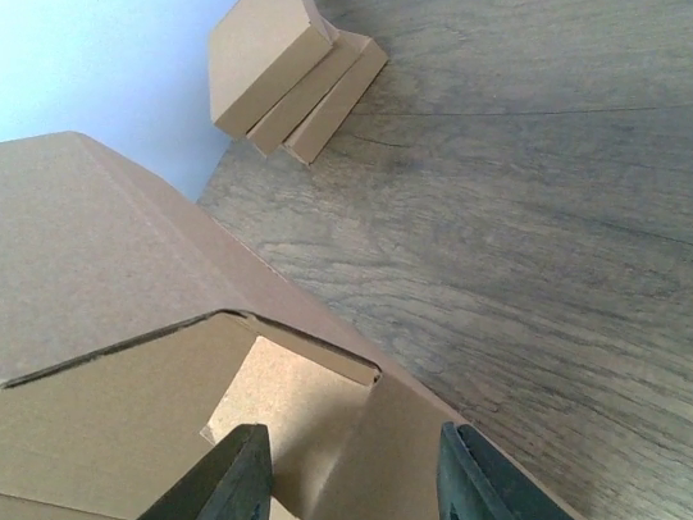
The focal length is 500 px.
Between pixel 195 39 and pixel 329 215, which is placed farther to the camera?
pixel 195 39

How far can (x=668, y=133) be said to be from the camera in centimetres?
28.2

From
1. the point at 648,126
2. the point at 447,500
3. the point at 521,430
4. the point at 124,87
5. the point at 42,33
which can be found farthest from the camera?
the point at 124,87

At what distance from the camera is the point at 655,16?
0.322 metres

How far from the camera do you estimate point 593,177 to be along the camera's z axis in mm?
301

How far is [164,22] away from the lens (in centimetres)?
66.4

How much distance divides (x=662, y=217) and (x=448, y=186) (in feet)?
0.490

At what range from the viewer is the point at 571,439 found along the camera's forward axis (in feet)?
0.809

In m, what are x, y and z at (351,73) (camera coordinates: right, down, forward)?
(0.005, -0.181, 0.490)

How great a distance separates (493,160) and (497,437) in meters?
0.191

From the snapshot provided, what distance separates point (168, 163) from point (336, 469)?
2.268ft

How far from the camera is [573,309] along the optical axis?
0.275 meters

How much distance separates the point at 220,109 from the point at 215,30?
18.2 centimetres

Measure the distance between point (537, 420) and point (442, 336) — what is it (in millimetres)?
82

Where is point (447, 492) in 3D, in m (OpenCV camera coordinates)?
(0.019, 0.043, 0.091)

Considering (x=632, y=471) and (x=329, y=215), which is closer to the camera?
(x=632, y=471)

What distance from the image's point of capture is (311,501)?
0.282 ft

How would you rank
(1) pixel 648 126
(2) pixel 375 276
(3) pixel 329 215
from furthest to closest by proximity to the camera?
(3) pixel 329 215 → (2) pixel 375 276 → (1) pixel 648 126

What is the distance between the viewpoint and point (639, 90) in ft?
1.003

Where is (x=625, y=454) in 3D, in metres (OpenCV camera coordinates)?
(0.130, 0.091, 0.229)

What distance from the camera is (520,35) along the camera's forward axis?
39.6 cm

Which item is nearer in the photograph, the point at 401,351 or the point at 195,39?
the point at 401,351

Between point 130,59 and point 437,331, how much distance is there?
21.99 inches
